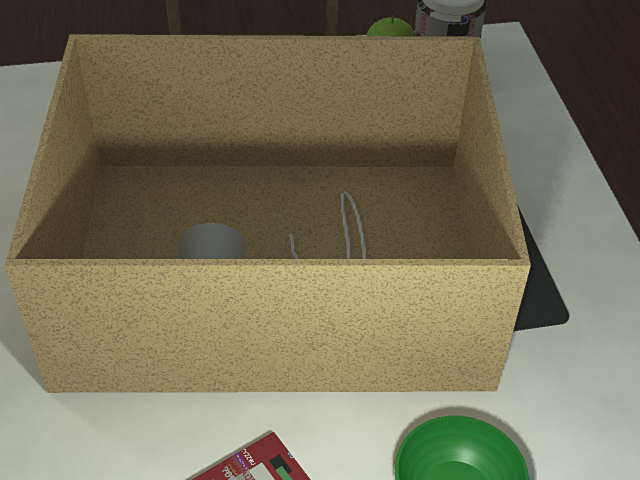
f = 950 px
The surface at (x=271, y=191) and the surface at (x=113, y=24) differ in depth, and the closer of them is the surface at (x=271, y=191).
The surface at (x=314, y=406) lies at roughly 33.1 inches from the camera.
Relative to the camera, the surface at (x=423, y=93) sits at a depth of 38.4 inches.
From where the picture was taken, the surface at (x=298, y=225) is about 38.8 inches away.
